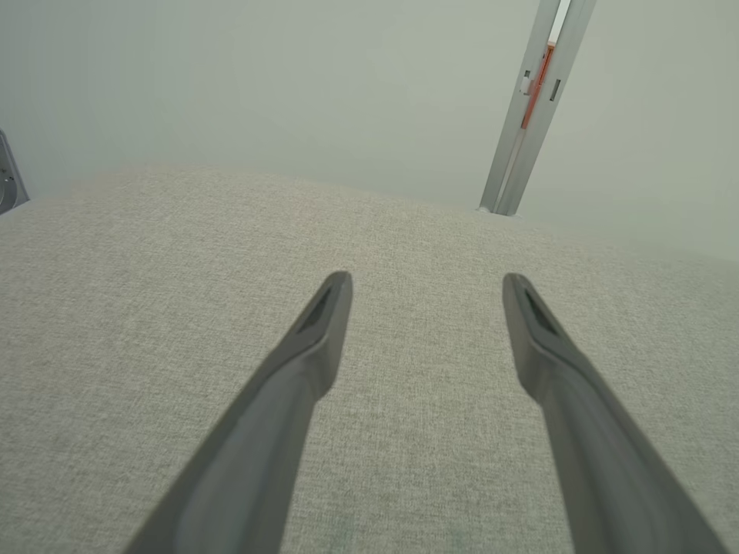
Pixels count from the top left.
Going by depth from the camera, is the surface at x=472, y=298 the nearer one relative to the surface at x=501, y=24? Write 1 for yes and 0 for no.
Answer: 1
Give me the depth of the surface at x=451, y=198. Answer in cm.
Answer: 74.4 centimetres.
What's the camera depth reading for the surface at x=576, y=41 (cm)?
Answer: Maybe 55.2 centimetres.
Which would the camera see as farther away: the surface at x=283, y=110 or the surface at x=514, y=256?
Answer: That's the surface at x=283, y=110.
